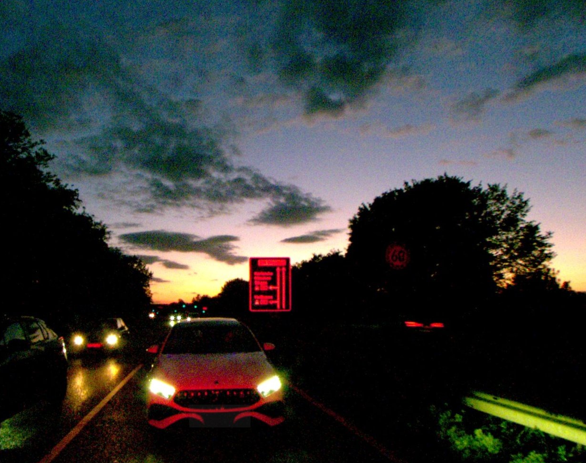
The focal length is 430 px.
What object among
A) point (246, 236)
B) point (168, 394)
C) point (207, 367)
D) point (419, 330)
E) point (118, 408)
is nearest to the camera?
point (168, 394)

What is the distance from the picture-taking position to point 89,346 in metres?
14.4

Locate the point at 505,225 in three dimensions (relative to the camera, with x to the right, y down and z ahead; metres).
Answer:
(12.86, -0.06, 32.07)

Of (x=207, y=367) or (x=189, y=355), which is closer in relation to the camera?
(x=207, y=367)

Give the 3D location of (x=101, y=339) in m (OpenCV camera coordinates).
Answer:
(-7.08, 3.86, 14.69)

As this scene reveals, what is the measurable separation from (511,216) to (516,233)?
250 centimetres

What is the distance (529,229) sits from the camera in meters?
34.0

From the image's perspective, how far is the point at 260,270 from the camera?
26.5 m

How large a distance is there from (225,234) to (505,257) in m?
17.5

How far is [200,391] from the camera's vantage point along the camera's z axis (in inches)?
189

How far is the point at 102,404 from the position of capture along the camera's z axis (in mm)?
7001

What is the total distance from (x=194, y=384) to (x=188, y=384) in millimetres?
79

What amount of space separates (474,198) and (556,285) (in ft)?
146

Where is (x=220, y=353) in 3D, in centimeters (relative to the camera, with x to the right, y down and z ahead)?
(-120, 201, 704)

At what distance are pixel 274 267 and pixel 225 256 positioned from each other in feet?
10.0

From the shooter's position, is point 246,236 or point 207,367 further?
point 246,236

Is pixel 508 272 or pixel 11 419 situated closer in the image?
pixel 11 419

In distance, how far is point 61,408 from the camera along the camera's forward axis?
21.7 feet

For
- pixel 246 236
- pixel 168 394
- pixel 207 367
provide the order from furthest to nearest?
pixel 246 236 > pixel 207 367 > pixel 168 394

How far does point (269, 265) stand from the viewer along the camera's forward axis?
26.7 metres

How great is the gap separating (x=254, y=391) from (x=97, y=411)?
346cm

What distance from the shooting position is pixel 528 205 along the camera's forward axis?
3510 cm

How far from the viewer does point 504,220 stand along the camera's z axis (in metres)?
32.3
